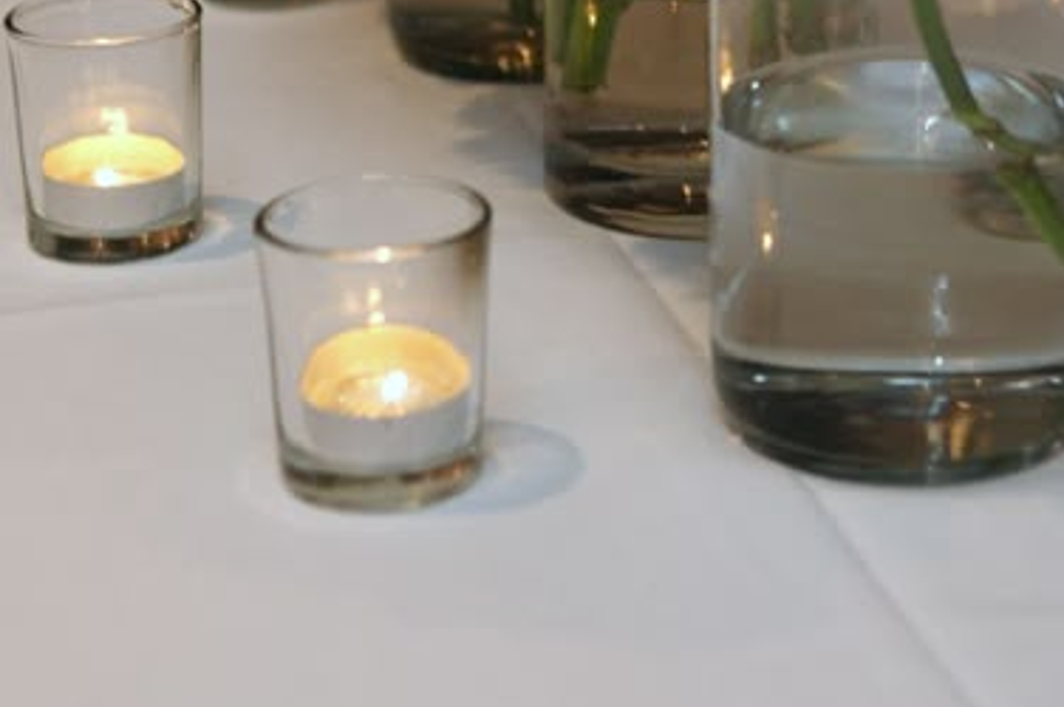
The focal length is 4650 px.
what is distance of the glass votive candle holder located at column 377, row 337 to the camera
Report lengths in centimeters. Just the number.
103.1
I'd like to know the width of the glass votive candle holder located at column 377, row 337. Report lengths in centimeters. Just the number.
4.7
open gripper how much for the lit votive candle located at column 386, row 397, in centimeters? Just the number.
3.7
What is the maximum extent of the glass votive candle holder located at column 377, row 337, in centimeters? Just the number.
7.4
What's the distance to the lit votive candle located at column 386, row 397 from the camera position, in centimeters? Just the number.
103.3
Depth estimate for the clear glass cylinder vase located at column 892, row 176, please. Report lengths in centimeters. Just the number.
102.3
